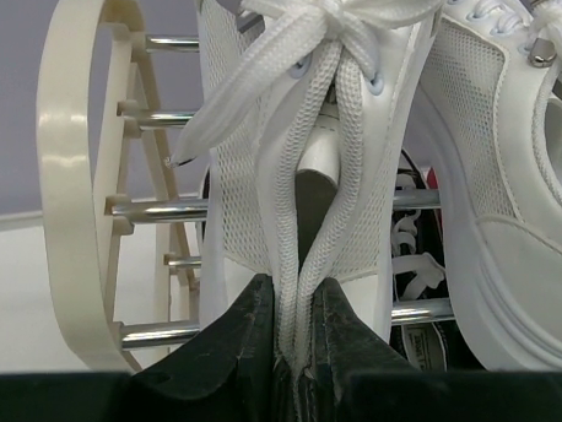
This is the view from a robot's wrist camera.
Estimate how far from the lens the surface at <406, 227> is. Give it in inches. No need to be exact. 13 in.
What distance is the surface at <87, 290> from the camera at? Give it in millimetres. 161 mm.
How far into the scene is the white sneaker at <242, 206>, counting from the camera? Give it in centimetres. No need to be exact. 14 cm.
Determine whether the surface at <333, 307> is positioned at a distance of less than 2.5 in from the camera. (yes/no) No.
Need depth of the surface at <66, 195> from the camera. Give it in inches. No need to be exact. 6 in.
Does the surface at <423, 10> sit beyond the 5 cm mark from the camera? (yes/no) Yes.
